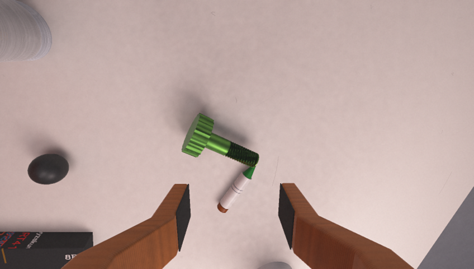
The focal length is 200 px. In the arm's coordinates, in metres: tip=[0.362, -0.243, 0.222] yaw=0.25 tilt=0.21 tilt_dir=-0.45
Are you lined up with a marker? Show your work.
Marker: pixel (235, 190)
Going straight down, the gripper lands at: (214, 121)
Error right in the picture ≈ 0.025 m
Error up in the picture ≈ -0.096 m
Picture right, in the arm's axes = (cos(yaw), sin(yaw)) = (cos(0.25), sin(0.25)) = (0.969, 0.247)
Picture up, in the arm's axes = (-sin(yaw), cos(yaw)) = (-0.247, 0.969)
Move = error right × picture right + error up × picture up = 0.025 × (0.969, 0.247) + (-0.096) × (-0.247, 0.969) = (0.048, -0.087) m
Goal = tip + move = (0.362, -0.243) + (0.048, -0.087) = (0.410, -0.330) m
Length of the move = √(0.048² + (-0.087)²) = 0.099 m
Lined up (within 0.02 m)? 0.099 ≥ 0.02, so no
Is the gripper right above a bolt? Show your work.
Bolt: pixel (214, 143)
Going straight down, the gripper lands at: (214, 121)
Error right in the picture ≈ -0.002 m
Error up in the picture ≈ -0.014 m
Picture right, in the arm's axes = (cos(yaw), sin(yaw)) = (cos(0.25), sin(0.25)) = (0.969, 0.247)
Picture up, in the arm's axes = (-sin(yaw), cos(yaw)) = (-0.247, 0.969)
Move = error right × picture right + error up × picture up = -0.002 × (0.969, 0.247) + (-0.014) × (-0.247, 0.969) = (0.002, -0.014) m
Goal = tip + move = (0.362, -0.243) + (0.002, -0.014) = (0.364, -0.257) m
Length of the move = √(0.002² + (-0.014)²) = 0.014 m
Lined up (within 0.02 m)? 0.014 < 0.02, so yes
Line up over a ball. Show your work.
Ball: pixel (48, 168)
Going straight down, the gripper lands at: (214, 121)
Error right in the picture ≈ -0.174 m
Error up in the picture ≈ -0.031 m
Picture right, in the arm's axes = (cos(yaw), sin(yaw)) = (cos(0.25), sin(0.25)) = (0.969, 0.247)
Picture up, in the arm's axes = (-sin(yaw), cos(yaw)) = (-0.247, 0.969)
Move = error right × picture right + error up × picture up = -0.174 × (0.969, 0.247) + (-0.031) × (-0.247, 0.969) = (-0.161, -0.073) m
Goal = tip + move = (0.362, -0.243) + (-0.161, -0.073) = (0.201, -0.316) m
Length of the move = √((-0.161)² + (-0.073)²) = 0.177 m
Lined up before the move (within 0.02 m)? 0.177 ≥ 0.02, so no
